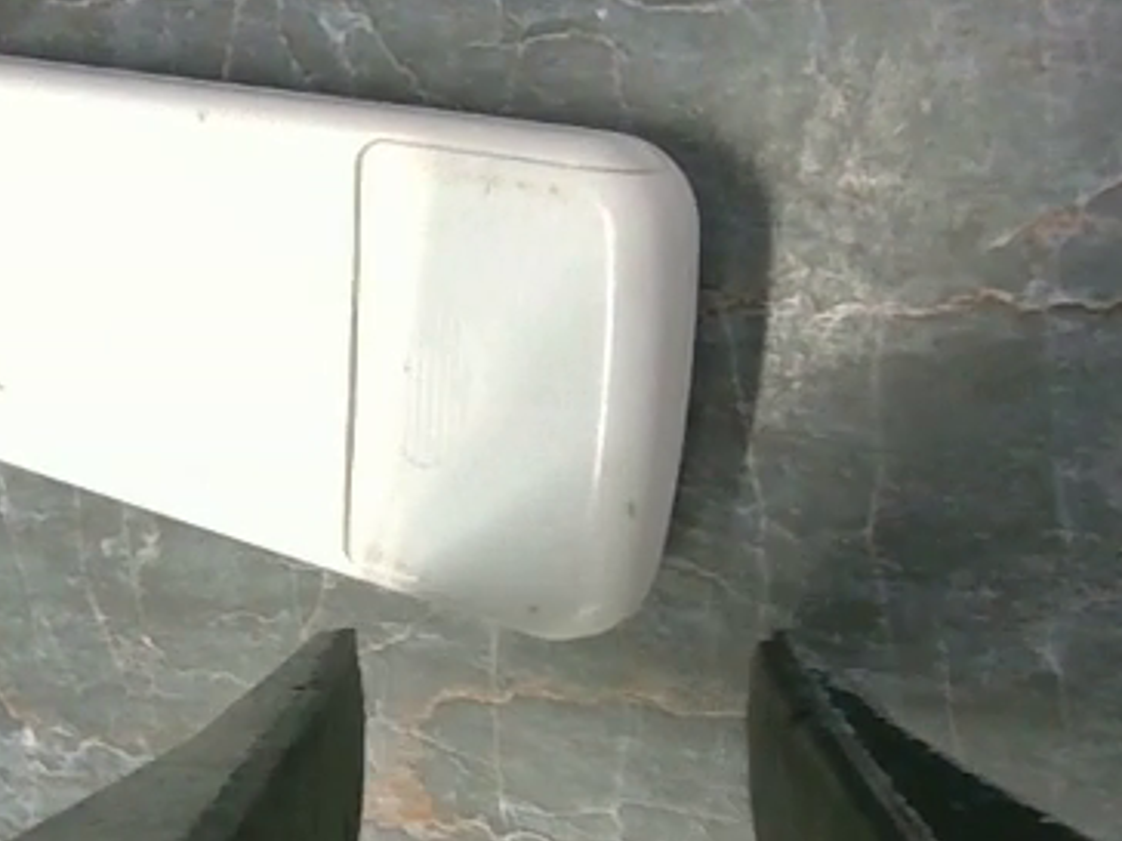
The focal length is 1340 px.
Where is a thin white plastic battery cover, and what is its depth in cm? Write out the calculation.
Position in the image: (303, 315)
Edges: (213, 530), (267, 93)
Size in the image = sqrt((267 - 213)^2 + (530 - 93)^2) = 440 px
True size: about 5.2 cm
Distance from the camera = focal length * true size / size in the image = 1340 * 5.2 / 440 = 15.8 cm
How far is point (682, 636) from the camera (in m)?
0.158
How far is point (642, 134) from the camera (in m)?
0.144
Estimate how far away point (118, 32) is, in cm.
17.4
